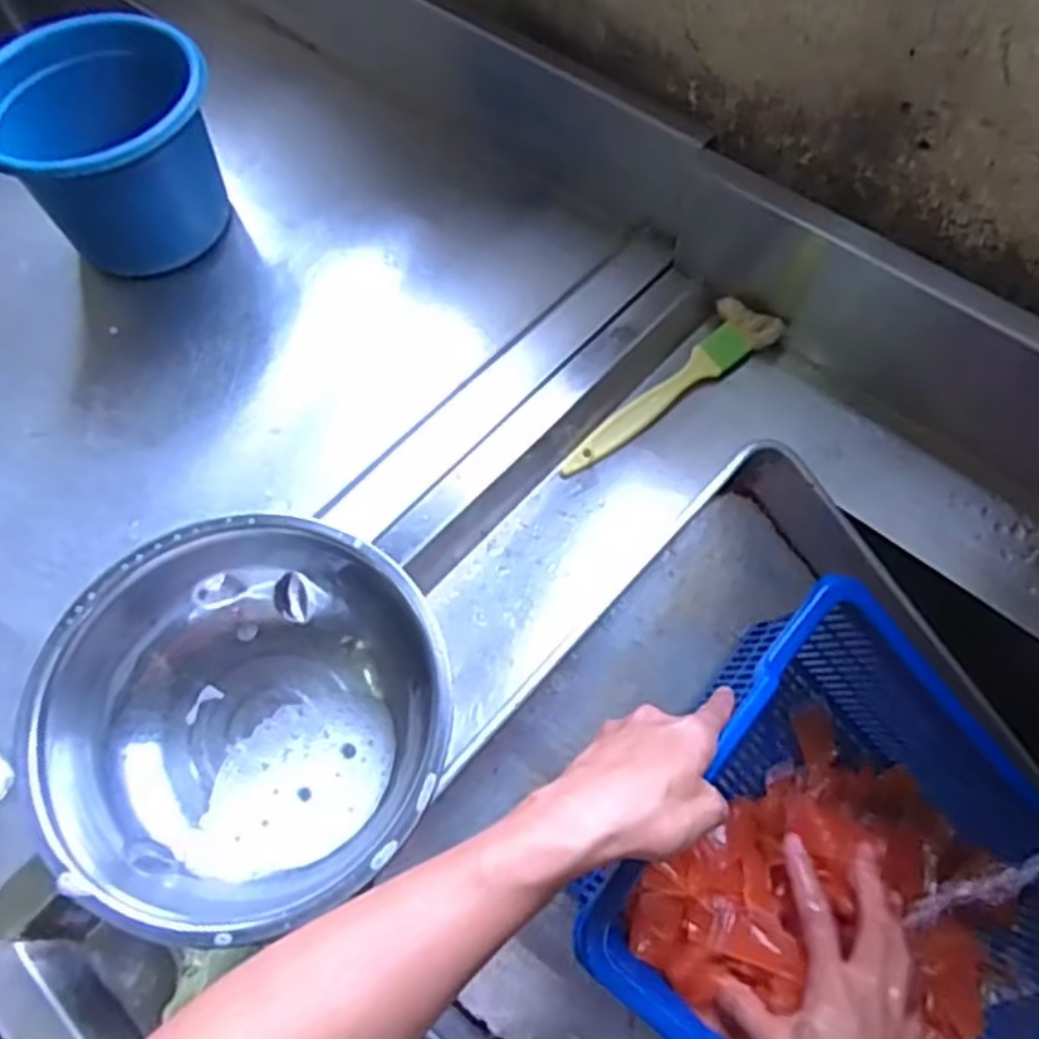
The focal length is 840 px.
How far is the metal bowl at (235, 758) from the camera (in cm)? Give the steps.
Edges: (238, 514), (238, 946)
Real size ≈ 25.5 cm
Size in the image = 946 − 514 = 432 px
Distance = focal length × real size ÷ size in the image = 840 × 25.5 ÷ 432 = 49.6 cm
